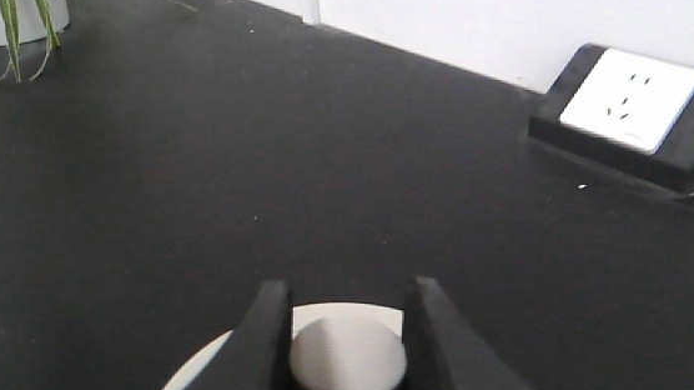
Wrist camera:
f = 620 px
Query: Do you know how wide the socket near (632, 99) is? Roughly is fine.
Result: 8 centimetres
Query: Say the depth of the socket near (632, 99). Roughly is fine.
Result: 54 centimetres
